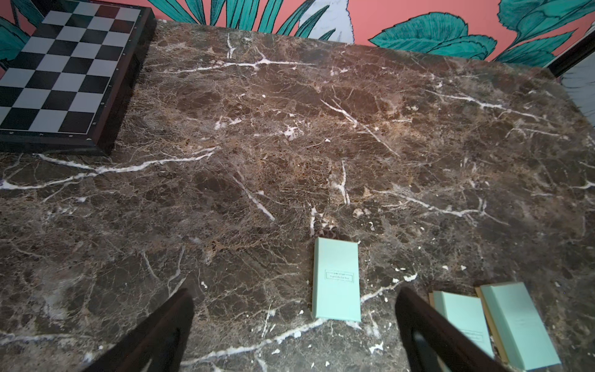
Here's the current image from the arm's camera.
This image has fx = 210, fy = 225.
remaining stroke from fingertips to the black-and-white chessboard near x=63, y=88 (millimetres) = 250
finger alignment to the black-and-white chessboard (millimetres; count right and down as positive) = [-318, -64]
